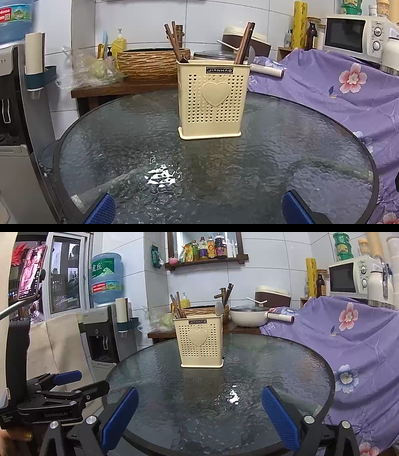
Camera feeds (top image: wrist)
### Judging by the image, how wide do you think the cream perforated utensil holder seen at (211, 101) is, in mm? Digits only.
135

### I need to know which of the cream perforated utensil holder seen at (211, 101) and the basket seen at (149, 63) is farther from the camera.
basket

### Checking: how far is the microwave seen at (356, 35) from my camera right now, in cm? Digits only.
77.7

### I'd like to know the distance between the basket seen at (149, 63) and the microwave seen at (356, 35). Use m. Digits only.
1.077

